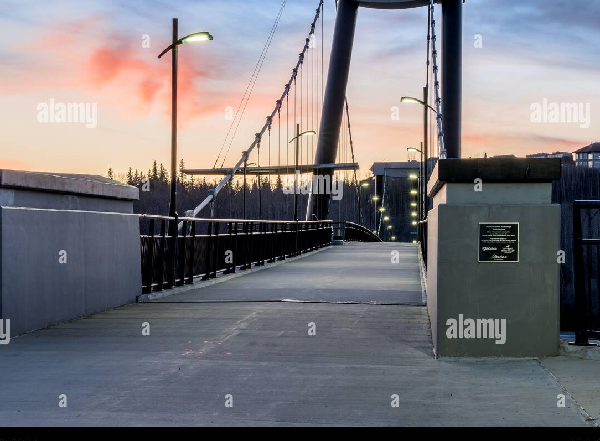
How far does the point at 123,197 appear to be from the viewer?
32.0ft

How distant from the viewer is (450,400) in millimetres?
4850

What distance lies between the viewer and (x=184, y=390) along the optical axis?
5.08 m

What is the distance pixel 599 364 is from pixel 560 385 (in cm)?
90

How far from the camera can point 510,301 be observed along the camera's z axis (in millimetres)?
6039

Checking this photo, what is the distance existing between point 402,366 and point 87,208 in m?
4.51

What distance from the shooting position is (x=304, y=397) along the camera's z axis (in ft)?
16.1

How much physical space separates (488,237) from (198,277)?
27.5ft

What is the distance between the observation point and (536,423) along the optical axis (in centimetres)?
431

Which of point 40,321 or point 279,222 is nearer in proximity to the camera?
point 40,321

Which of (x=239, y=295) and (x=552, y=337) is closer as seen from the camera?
(x=552, y=337)

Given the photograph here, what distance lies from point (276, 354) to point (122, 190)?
13.7 feet

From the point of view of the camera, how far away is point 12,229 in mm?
7060

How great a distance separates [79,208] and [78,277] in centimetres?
78

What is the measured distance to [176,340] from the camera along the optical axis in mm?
7161

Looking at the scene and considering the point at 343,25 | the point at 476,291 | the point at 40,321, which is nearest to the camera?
the point at 476,291

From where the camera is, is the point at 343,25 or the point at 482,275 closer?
the point at 482,275

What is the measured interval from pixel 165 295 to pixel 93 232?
263 cm

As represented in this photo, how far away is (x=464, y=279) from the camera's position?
6.10m

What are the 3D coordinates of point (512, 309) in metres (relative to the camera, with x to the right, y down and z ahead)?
(1.72, 0.72, 6.05)

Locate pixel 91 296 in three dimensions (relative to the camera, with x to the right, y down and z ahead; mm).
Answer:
(-2435, 884, 8773)

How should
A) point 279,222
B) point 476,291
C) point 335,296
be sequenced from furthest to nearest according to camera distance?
point 279,222
point 335,296
point 476,291
